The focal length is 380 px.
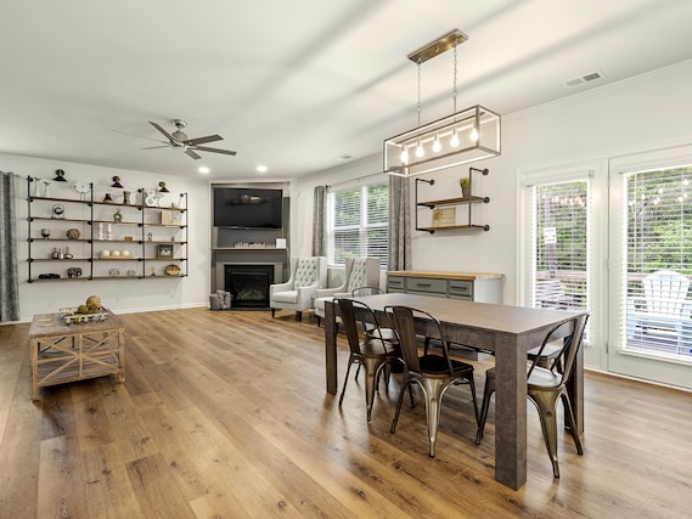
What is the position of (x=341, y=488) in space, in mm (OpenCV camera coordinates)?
(-24, 1117, 1843)

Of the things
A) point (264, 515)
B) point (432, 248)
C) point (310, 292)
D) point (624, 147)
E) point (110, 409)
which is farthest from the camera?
point (310, 292)

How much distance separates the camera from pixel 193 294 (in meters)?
7.98

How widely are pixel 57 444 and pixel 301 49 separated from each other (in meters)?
3.15

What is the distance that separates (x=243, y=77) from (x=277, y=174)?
4234 mm

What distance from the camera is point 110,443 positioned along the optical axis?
2283 millimetres

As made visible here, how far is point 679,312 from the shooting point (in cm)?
322

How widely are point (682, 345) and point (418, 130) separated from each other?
9.33ft

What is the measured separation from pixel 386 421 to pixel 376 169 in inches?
174

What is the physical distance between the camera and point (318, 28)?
105 inches

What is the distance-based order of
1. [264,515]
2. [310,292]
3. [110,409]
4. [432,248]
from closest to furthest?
[264,515]
[110,409]
[432,248]
[310,292]

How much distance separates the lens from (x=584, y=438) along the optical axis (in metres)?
2.35

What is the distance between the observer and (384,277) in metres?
5.95

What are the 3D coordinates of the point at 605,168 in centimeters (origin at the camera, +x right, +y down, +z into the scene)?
(246, -86, 360)

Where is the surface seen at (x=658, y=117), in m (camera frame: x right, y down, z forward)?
(2.72, -1.24, 3.31)

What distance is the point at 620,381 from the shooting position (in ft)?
11.2

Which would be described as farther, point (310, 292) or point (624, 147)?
point (310, 292)

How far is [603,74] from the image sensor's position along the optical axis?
334 centimetres

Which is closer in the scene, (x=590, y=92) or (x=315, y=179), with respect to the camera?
(x=590, y=92)

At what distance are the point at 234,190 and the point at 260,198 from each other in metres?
0.58

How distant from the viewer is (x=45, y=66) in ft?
10.5

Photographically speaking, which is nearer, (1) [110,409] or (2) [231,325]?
(1) [110,409]

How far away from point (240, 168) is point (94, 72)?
372 centimetres
